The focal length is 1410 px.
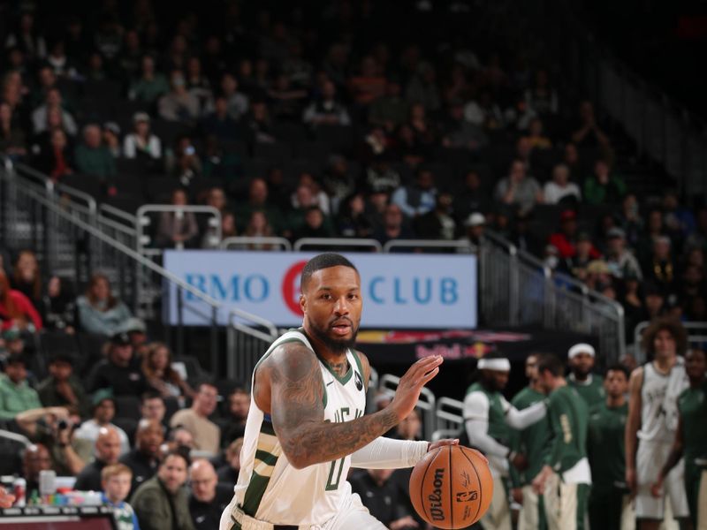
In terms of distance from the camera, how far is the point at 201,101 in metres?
20.3

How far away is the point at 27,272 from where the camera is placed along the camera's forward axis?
47.6 ft

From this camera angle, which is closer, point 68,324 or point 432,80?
point 68,324

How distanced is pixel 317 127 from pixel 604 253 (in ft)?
14.8

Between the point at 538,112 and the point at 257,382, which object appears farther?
the point at 538,112

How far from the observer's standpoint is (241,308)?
1645 cm

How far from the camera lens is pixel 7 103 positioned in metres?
17.7

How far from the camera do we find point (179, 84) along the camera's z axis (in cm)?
1970

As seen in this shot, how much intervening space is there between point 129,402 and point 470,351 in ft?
13.8

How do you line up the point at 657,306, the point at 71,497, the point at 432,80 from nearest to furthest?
1. the point at 71,497
2. the point at 657,306
3. the point at 432,80

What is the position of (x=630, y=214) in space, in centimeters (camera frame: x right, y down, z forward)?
(398, -73, 2020)

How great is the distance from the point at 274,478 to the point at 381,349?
395 inches

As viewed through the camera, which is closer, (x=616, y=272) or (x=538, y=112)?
(x=616, y=272)

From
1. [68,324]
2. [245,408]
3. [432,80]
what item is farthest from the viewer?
[432,80]

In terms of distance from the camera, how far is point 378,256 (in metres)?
16.8

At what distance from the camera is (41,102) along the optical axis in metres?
18.4

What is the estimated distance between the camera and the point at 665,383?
36.8 feet

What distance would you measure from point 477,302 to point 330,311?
41.8ft

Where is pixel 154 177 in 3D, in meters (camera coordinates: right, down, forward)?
(-2.50, -1.10, 17.67)

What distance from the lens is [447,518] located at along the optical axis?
6074 millimetres

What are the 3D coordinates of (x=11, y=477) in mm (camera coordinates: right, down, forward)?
(-2501, 1552, 10281)

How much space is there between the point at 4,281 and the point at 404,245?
18.4ft

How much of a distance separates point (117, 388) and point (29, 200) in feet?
12.2
